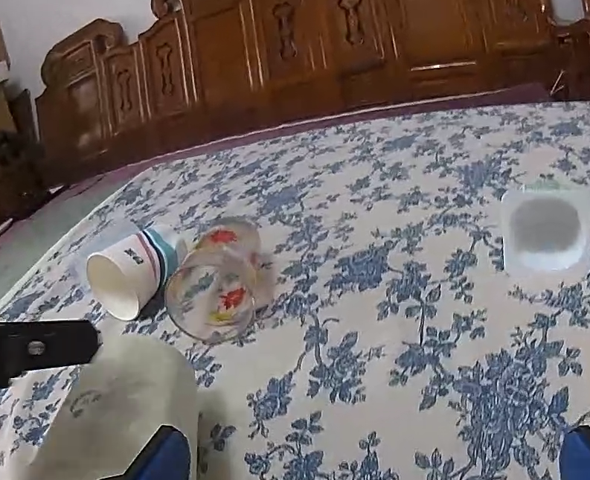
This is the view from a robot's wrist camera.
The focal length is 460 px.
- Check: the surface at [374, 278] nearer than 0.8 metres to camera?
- yep
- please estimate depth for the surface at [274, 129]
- 141.3 centimetres
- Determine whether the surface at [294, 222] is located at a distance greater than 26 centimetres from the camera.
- yep
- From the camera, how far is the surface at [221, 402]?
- 27.4 centimetres
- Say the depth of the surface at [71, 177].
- 193.3 centimetres
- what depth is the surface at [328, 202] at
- 49.4 centimetres
